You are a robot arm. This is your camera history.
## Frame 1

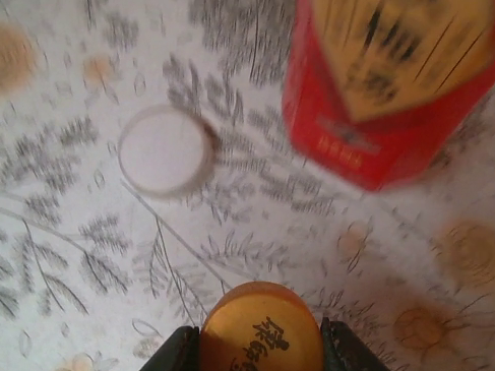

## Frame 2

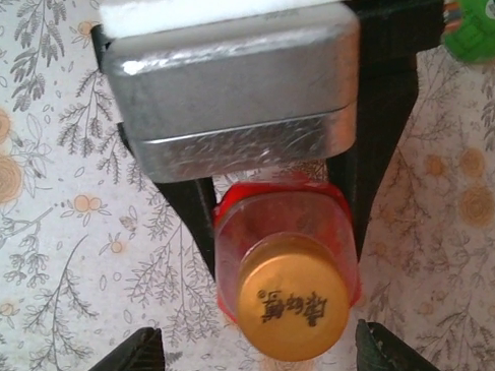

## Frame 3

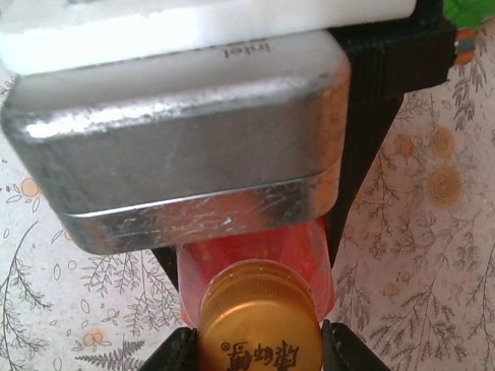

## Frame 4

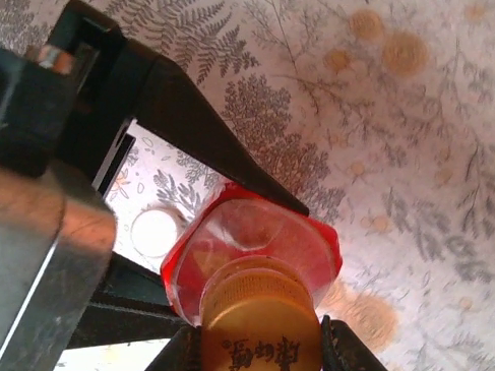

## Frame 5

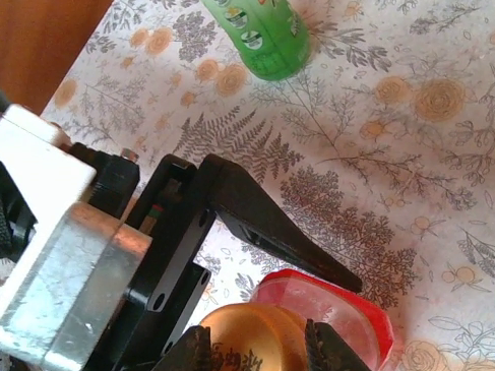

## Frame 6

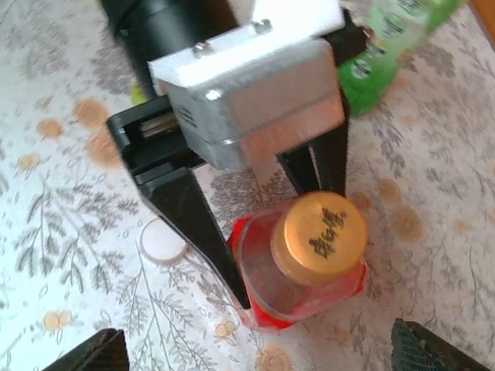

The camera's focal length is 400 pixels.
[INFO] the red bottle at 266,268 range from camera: 17 cm
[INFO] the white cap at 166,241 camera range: 34 cm
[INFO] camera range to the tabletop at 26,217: 32 cm
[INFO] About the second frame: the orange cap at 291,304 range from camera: 9 cm
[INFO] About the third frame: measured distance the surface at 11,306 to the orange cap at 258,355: 25 cm
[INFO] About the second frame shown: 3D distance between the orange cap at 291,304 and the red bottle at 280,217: 5 cm
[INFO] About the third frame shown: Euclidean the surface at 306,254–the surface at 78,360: 23 cm
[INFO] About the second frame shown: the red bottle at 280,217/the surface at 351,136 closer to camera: the surface at 351,136
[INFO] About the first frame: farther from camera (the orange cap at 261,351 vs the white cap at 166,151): the white cap
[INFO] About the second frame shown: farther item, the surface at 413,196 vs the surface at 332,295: the surface at 413,196
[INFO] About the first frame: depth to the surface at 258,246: 17 cm
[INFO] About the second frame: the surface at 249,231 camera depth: 14 cm
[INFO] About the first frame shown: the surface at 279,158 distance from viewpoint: 18 cm
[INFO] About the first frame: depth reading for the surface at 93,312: 16 cm
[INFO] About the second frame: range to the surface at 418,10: 7 cm
